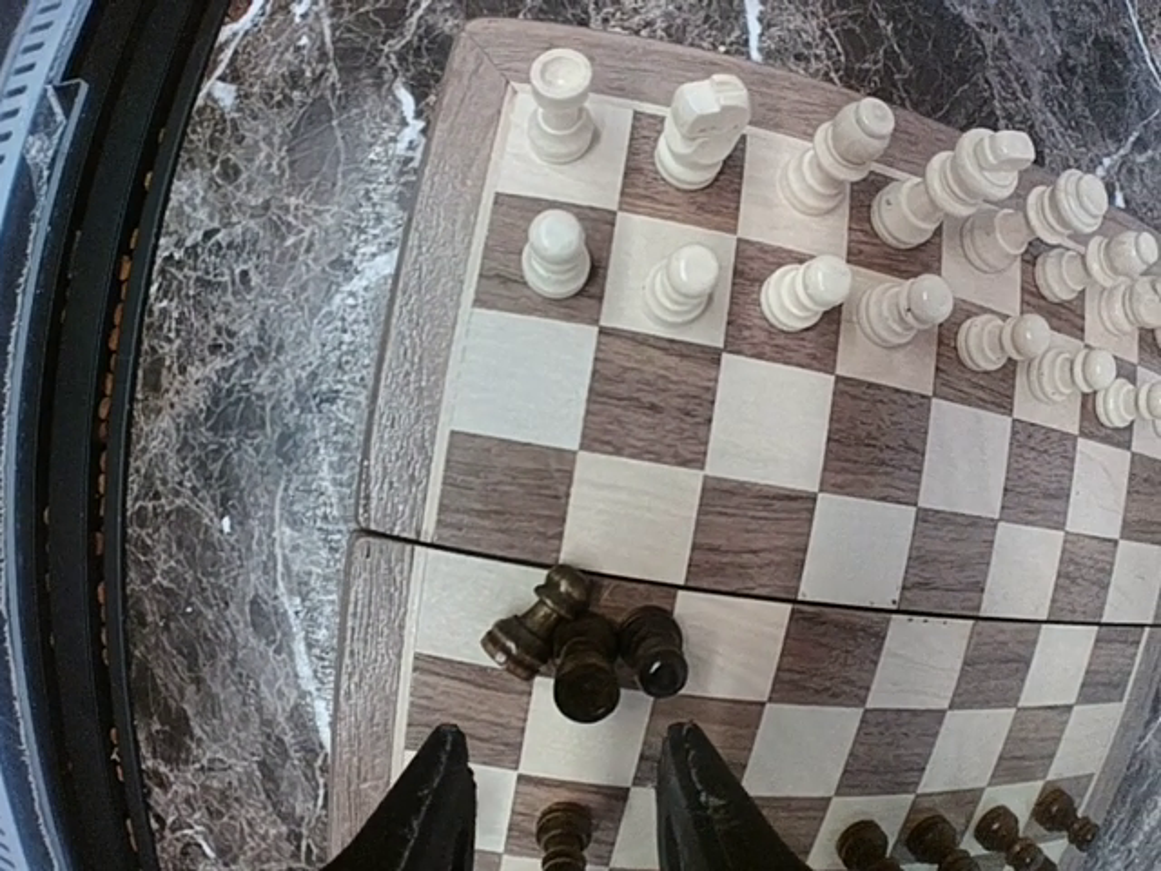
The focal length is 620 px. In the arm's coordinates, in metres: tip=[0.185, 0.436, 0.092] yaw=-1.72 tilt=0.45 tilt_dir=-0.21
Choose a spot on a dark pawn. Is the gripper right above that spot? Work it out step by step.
Dark pawn: at (650, 639)
Going straight down, the gripper lands at: (563, 698)
Offset right in the image: about 0.019 m
Offset up in the image: about 0.008 m
Image right, in the arm's axes = (cos(yaw), sin(yaw)) = (cos(-1.72), sin(-1.72)) = (-0.149, -0.989)
Image up, in the arm's axes = (-sin(yaw), cos(yaw)) = (0.989, -0.149)
Move = offset right * image right + offset up * image up = 0.019 * (-0.149, -0.989) + 0.008 * (0.989, -0.149) = (0.005, -0.020) m
Target = tip + move = (0.185, 0.436) + (0.005, -0.020) = (0.190, 0.416) m
Distance to move = sqrt(0.005^2 + (-0.020)^2) = 0.021 m
Lined up (within 0.02 m)? 0.021 >= 0.02, so no
